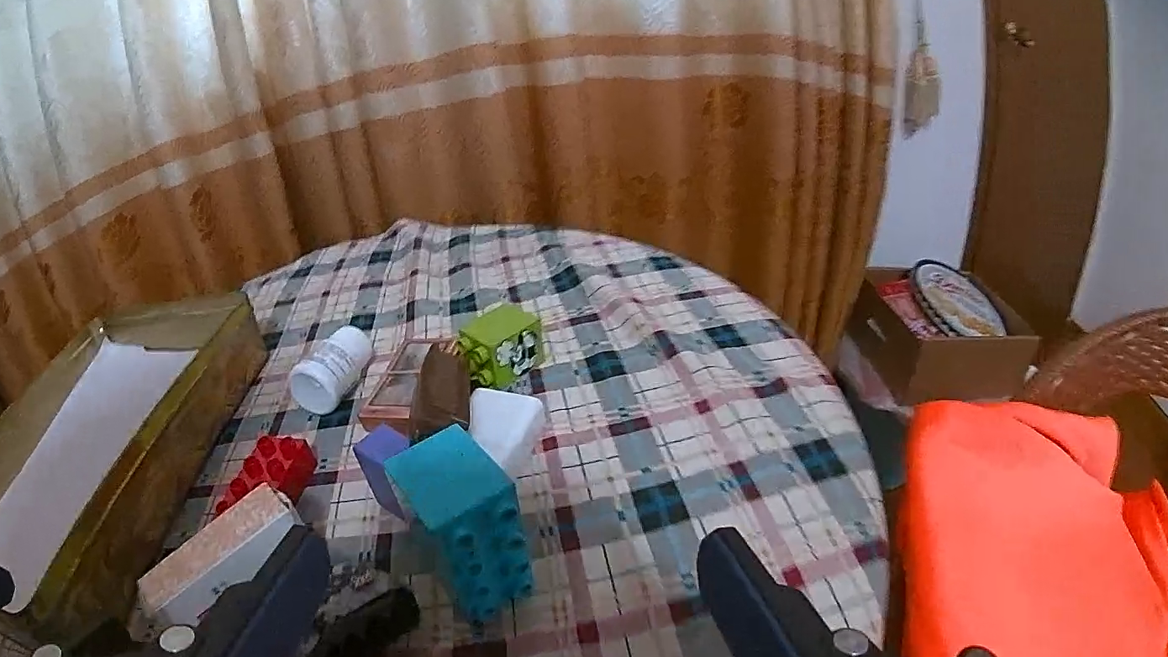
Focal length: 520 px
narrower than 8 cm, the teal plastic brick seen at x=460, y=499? Yes.
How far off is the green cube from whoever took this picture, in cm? 28.8 cm.
